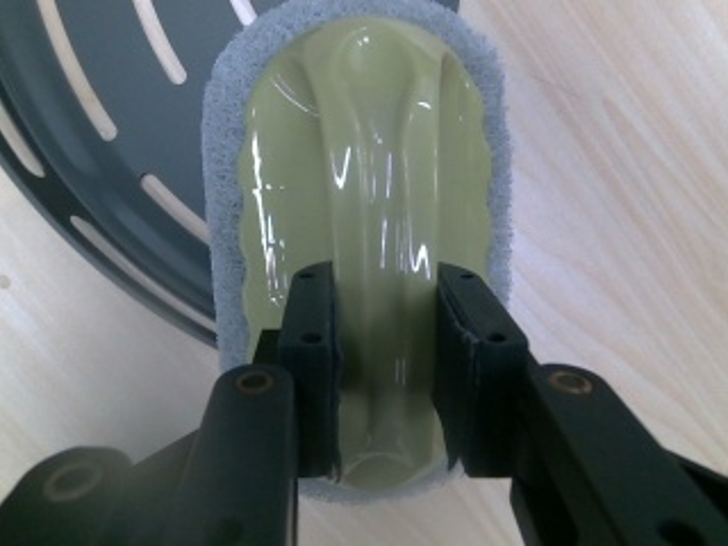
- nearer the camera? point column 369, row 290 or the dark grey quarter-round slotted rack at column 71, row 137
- Point column 369, row 290.
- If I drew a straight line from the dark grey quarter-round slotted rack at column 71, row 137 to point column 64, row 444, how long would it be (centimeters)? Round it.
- 15cm.
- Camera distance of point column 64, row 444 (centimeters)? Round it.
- 23cm.
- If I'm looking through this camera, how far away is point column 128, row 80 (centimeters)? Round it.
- 21cm.
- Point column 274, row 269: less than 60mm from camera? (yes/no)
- No.
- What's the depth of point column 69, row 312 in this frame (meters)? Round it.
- 0.23m.
